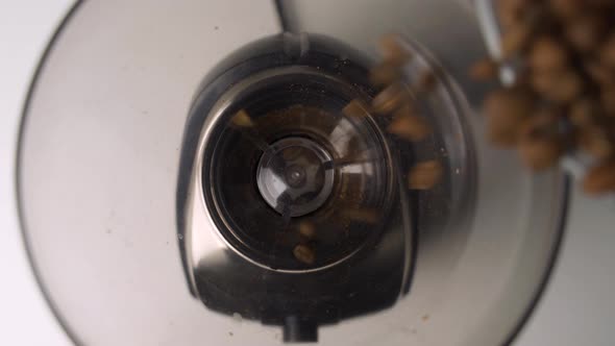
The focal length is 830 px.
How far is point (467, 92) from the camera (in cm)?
20.3
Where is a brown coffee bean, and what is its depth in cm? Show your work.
Position in the image: (507, 114)
Endpoints: (496, 143), (515, 89)
Size in pixels = sqrt((515 - 496)^2 + (143 - 89)^2) = 57 px
Physical size ≈ 1.2 cm
Distance from the camera = focal length * physical size / size in pixels = 830 * 1.2 / 57 = 17.5 cm
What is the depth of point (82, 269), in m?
0.22
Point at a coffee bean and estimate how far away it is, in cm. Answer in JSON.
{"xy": [586, 32], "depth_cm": 17.1}
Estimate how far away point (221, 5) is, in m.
0.23
